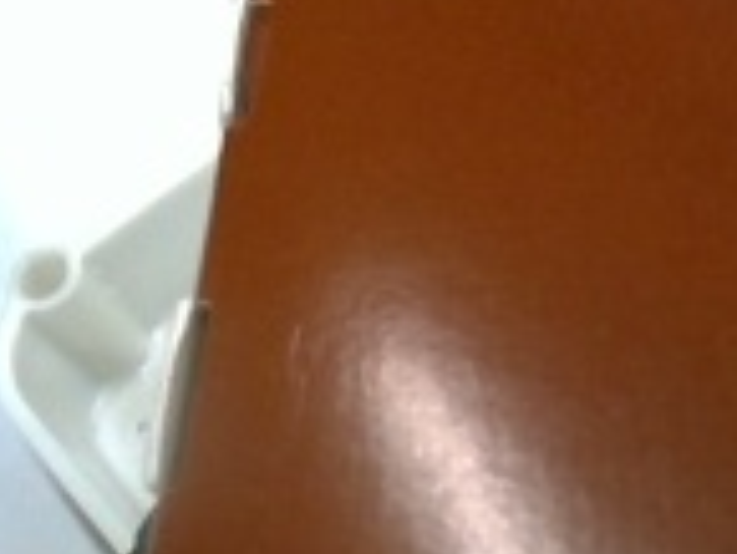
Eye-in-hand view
<question>How far away from the viewer does point (500, 144) sit?
1. 24.6 centimeters
2. 8.0 centimeters
3. 11.6 centimeters
4. 16.9 centimeters</question>
<answer>2</answer>
<question>Distance of point (88, 337) relative to point (414, 12)?
1. 19.9 centimeters
2. 1.9 centimeters
3. 9.1 centimeters
4. 4.2 centimeters</question>
<answer>1</answer>
<question>how far away is point (307, 175) from the camera in this shot
1. 3.9 centimeters
2. 16.8 centimeters
3. 34.6 centimeters
4. 8.1 centimeters</question>
<answer>4</answer>
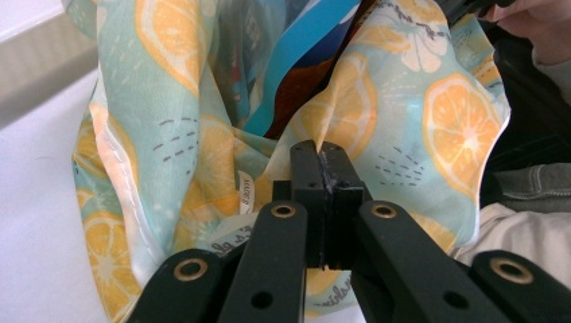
<question>How far away from the viewer does point (72, 302) sit?
1. 6.0 centimeters
2. 13.0 centimeters
3. 28.4 centimeters
4. 62.0 centimeters</question>
<answer>2</answer>
<question>Distance of point (272, 22) relative to point (72, 302)?
1. 25.5 centimeters
2. 14.7 centimeters</question>
<answer>2</answer>
<question>how far away is point (497, 197) from the camera in this shot
1. 66.9 centimeters
2. 39.2 centimeters</question>
<answer>2</answer>
